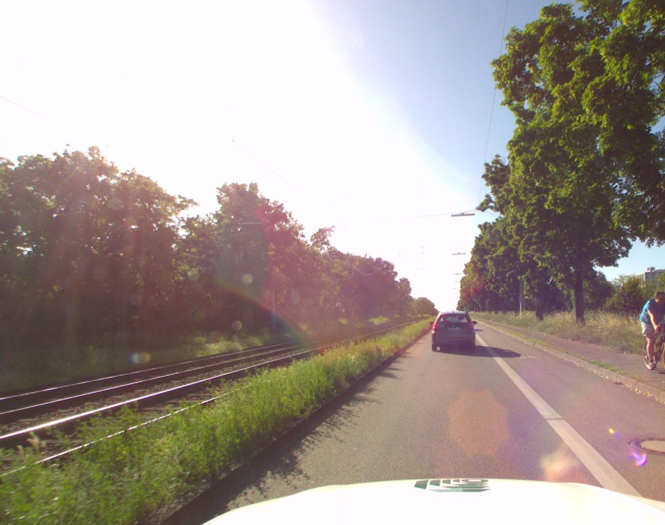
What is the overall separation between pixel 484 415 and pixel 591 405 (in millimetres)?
1908

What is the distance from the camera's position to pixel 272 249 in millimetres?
44629

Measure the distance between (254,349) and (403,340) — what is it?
21.6 ft

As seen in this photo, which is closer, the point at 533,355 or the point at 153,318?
the point at 533,355

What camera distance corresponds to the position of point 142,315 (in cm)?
4650

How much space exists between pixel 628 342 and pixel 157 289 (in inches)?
1527

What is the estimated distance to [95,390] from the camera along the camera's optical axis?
12.1 m

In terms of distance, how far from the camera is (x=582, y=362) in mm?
10962

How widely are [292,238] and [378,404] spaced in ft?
115

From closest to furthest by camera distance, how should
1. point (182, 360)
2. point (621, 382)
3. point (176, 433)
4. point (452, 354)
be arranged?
point (176, 433)
point (621, 382)
point (452, 354)
point (182, 360)

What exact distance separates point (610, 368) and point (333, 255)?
177ft

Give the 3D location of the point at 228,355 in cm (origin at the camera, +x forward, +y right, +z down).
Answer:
(2060, -414, 394)

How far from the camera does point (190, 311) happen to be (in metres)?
50.6

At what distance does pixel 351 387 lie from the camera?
8.66 metres

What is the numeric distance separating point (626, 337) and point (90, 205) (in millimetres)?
31456

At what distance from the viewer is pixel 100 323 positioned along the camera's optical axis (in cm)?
3845

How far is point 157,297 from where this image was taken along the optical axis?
4200 cm

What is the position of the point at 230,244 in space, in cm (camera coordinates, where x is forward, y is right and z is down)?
(4236, -806, -136)

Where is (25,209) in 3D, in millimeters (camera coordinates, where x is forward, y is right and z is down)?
(29558, -15727, -2580)

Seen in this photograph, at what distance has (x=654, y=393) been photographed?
662cm

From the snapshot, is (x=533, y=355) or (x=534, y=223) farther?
(x=534, y=223)

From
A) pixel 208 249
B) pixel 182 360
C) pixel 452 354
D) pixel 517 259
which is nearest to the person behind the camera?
pixel 452 354

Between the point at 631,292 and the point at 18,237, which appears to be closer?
the point at 18,237
